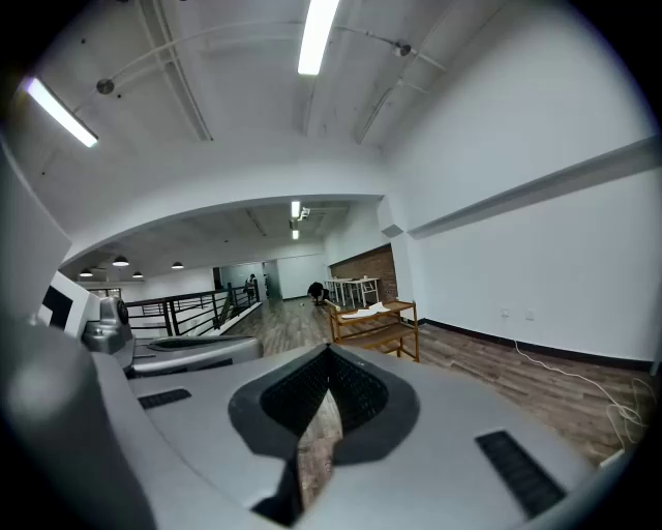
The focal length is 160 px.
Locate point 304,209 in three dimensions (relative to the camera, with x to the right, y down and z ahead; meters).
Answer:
(-0.634, -1.583, 3.972)

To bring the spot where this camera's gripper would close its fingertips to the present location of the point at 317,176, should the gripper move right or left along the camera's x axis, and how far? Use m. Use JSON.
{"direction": "left", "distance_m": 0.159}

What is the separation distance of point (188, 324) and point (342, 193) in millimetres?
3718

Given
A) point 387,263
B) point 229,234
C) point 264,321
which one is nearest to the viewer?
point 387,263

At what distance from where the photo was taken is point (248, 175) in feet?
6.102

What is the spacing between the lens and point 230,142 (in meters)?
1.795

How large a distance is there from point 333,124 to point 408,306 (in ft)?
9.120

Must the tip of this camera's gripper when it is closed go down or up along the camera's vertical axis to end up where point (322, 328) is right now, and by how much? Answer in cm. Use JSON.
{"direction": "down", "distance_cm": 108.2}

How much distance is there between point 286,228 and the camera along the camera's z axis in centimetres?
580.0

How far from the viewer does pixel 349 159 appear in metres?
2.191

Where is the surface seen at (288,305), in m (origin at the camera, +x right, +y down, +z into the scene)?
(-1.572, 1.424, 5.900)

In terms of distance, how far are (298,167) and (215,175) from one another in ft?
3.974

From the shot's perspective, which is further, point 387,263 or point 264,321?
point 264,321

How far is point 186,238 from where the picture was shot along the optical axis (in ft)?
15.306

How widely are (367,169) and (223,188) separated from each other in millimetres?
2190

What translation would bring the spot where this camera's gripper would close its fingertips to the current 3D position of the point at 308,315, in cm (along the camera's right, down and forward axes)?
(-52.3, 117.9, 398.0)

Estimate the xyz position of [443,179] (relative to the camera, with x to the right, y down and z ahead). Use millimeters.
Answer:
(1314, -1029, 1413)

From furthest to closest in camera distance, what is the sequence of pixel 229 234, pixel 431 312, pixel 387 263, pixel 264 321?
pixel 229 234 > pixel 264 321 > pixel 387 263 > pixel 431 312

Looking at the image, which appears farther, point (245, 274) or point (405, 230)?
point (245, 274)

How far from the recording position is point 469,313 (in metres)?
1.469

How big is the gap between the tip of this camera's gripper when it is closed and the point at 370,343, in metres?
1.221

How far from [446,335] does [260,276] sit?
5.813 m

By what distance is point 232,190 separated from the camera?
180.5 centimetres

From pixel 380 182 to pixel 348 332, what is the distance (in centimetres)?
252.7

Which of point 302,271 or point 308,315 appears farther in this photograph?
point 302,271

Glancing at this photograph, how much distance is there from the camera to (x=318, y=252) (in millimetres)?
6362

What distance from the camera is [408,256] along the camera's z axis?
2221 millimetres
